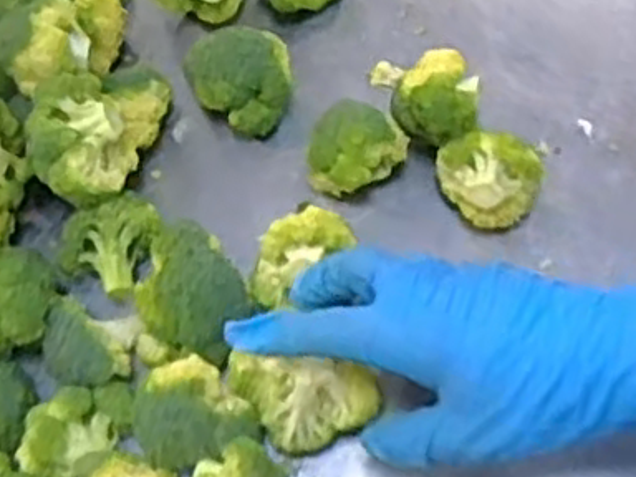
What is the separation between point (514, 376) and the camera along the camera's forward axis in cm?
39.6

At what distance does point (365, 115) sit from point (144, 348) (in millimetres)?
156

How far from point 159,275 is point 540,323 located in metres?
0.187

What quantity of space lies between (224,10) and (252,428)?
243 mm

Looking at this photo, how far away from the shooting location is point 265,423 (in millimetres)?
486

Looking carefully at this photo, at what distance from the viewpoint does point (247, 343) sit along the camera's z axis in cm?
46.2

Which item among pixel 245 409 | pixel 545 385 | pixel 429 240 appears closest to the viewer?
pixel 545 385

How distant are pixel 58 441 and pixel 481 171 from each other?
0.234 meters

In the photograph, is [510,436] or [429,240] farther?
[429,240]

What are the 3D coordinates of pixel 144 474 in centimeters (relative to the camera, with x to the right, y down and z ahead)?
(-7.7, 10.5, 48.1)

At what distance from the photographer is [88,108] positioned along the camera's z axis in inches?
20.67

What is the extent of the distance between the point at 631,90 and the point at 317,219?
0.192 metres

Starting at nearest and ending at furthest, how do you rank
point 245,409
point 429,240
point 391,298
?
point 391,298 < point 245,409 < point 429,240

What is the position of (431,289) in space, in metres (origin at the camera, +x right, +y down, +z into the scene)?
(0.047, 0.021, 0.435)

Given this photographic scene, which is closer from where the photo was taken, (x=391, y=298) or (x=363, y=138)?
(x=391, y=298)

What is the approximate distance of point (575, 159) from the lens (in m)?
0.546

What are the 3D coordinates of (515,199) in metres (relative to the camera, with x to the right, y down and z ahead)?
(0.097, -0.019, 0.512)

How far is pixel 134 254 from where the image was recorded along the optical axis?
53.8cm

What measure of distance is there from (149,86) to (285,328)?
178 mm

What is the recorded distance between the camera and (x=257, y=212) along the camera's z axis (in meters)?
0.555

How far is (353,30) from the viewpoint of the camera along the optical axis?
594 mm

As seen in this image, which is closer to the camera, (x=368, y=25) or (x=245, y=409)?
(x=245, y=409)

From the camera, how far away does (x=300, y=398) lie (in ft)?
1.574
